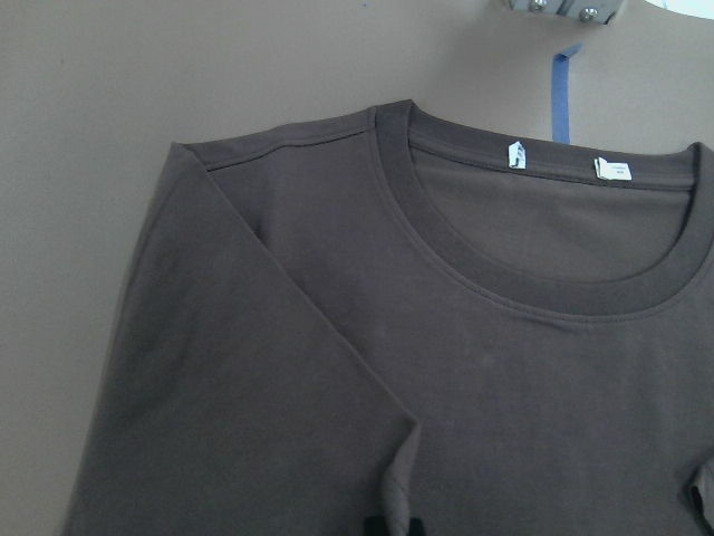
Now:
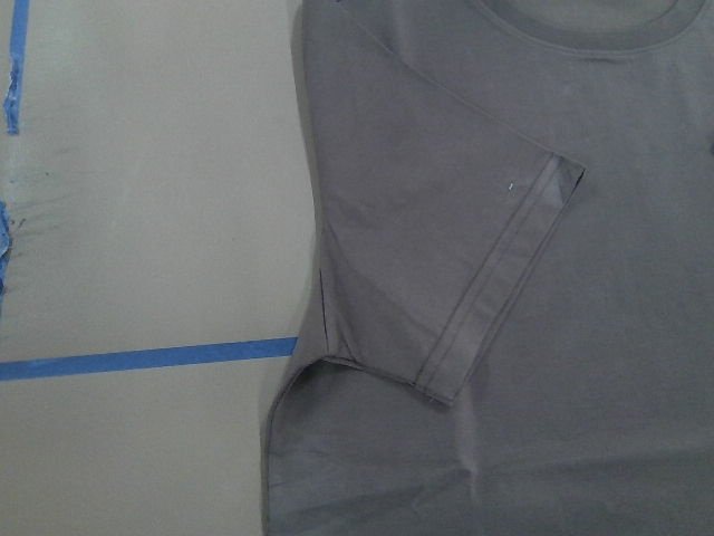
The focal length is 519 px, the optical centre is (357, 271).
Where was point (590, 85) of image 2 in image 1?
[523, 358]
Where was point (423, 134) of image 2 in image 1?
[263, 392]
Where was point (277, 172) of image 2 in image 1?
[32, 412]
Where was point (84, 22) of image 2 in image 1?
out of view
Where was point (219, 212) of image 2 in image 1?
out of view
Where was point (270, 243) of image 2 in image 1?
out of view
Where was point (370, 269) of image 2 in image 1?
out of view
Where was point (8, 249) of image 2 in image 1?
out of view
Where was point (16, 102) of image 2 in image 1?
out of view
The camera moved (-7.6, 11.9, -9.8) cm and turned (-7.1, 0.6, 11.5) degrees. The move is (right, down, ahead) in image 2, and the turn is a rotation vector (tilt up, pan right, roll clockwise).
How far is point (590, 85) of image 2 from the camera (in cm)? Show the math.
In image 1: (523, 358)
Lens distortion: small
Without the rotation = (523, 358) rotated by (7.1, -0.6, -11.5) degrees = (523, 259)
Disparity in y = 259 - 85 = 174 px
Pixels from centre = 259 - 271 = -12 px
Depth = (focal length * move down - pixels from centre * move ahead) / disparity = (519 * 11.9 - (-12) * (-9.8)) / 174 = (6176.1 - 117.6) / 174 = 6058.5 / 174 = 34.8 cm
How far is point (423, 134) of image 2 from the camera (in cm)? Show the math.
In image 1: (263, 392)
Lens distortion: small
Without the rotation = (263, 392) rotated by (7.1, -0.6, -11.5) degrees = (279, 343)
Disparity in y = 343 - 134 = 209 px
Pixels from centre = 343 - 271 = 72 px
Depth = (focal length * move down - pixels from centre * move ahead) / disparity = (519 * 11.9 - 72 * (-9.8)) / 209 = (6176.1 - (-705.6)) / 209 = 6881.7 / 209 = 32.9 cm
